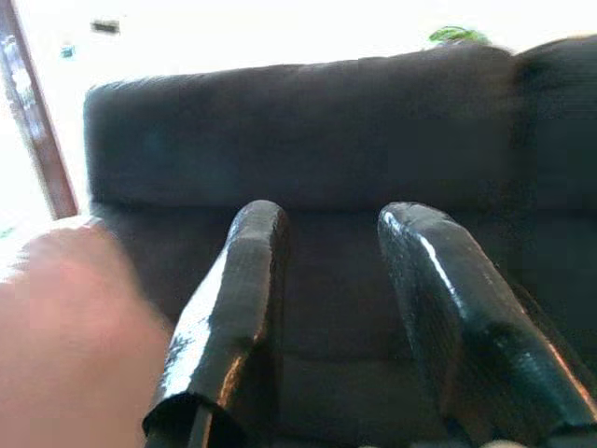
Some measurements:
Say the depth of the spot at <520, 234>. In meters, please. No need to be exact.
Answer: 0.43 meters
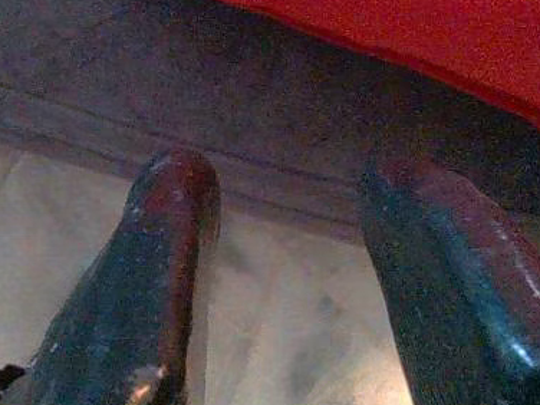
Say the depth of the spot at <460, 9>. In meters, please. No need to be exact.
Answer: 0.14 meters
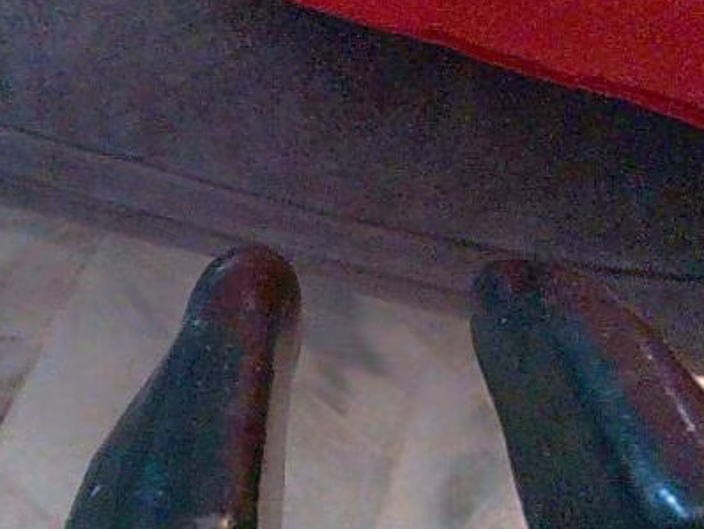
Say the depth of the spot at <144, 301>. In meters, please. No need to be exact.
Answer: 0.62 meters
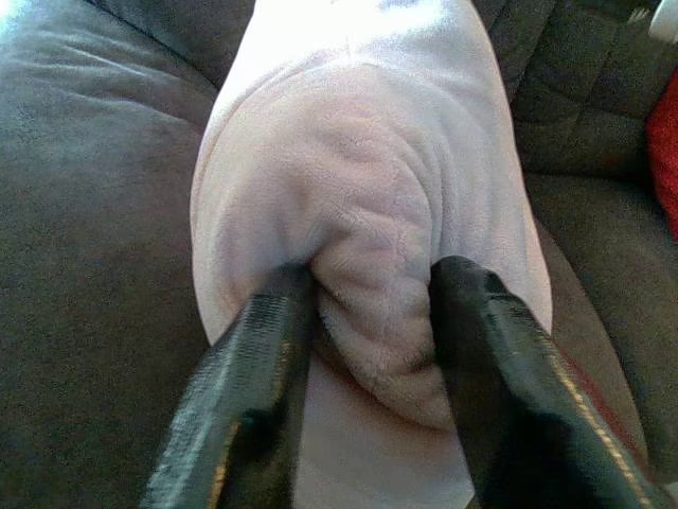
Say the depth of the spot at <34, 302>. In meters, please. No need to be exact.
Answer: 0.24 meters
